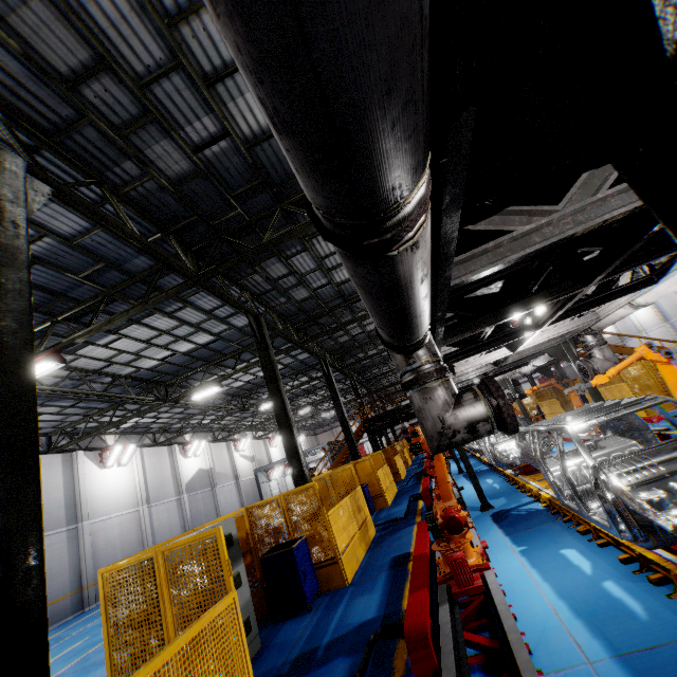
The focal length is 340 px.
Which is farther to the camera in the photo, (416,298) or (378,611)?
(378,611)

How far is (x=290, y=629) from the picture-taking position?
631 cm

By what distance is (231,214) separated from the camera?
28.9ft

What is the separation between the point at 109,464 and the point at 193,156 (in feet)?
70.4

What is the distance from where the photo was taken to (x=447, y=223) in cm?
175

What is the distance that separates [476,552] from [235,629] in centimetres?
369

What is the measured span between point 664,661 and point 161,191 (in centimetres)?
1029

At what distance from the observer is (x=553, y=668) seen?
331cm

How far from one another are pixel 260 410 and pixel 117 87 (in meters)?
23.6

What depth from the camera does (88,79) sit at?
5324mm

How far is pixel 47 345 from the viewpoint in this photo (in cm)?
1138

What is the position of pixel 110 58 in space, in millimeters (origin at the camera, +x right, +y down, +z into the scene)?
(-3491, -4285, 5184)

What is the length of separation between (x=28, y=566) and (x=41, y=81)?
6.63 meters

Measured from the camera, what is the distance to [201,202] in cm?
824

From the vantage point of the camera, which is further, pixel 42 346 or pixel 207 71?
pixel 42 346

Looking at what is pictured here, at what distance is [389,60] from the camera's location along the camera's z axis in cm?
75

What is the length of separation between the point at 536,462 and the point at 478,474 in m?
9.22

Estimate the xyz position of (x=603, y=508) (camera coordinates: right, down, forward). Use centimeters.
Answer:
(332, 213, 424)

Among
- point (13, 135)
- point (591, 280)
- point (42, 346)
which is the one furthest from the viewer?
point (42, 346)

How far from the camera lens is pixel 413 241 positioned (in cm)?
150

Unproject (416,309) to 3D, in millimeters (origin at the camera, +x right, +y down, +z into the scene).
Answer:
(533, -199, 2320)

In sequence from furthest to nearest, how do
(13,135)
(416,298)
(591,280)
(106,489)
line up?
(106,489) → (13,135) → (591,280) → (416,298)

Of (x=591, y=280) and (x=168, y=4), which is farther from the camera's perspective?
(x=168, y=4)
